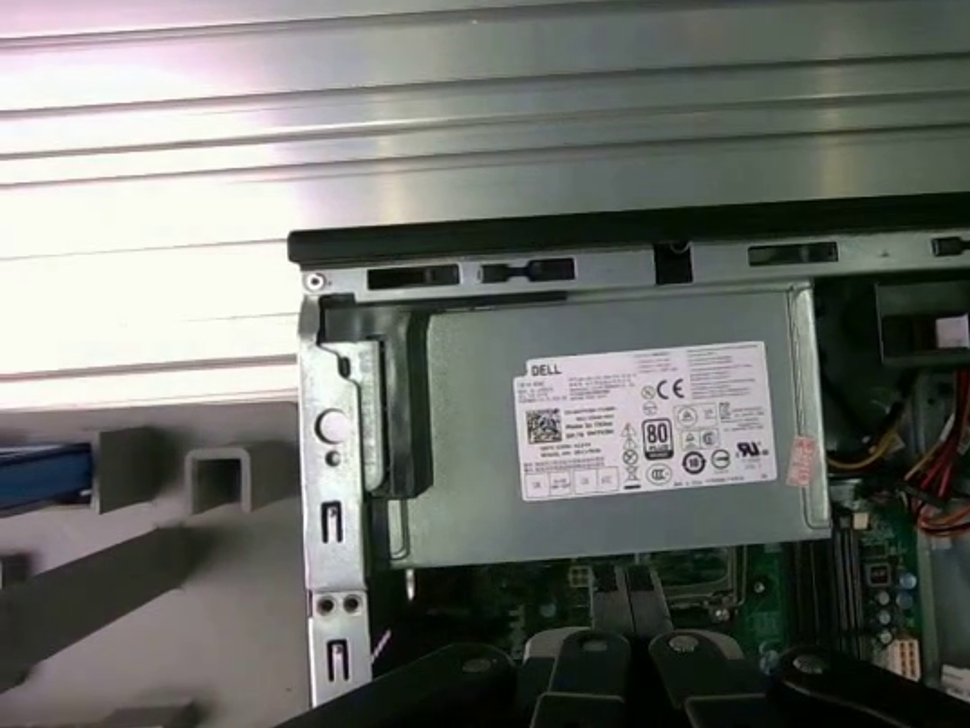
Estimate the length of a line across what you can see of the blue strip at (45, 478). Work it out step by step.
Real span ≈ 2.6 cm
Opposite edges: (40, 446), (49, 505)
Span in pixels = sqrt((49 - 40)^2 + (505 - 446)^2) = 60 px
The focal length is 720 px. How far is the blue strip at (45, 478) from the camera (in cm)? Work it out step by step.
Distance from the camera = focal length * real span / span in pixels = 720 * 2.6 / 60 = 31.2 cm
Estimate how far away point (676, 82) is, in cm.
38.7
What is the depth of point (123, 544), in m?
0.323
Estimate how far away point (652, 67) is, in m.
0.387
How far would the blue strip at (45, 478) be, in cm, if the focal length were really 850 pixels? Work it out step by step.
Distance from the camera = focal length * real span / span in pixels = 850 * 2.6 / 60 = 36.8 cm
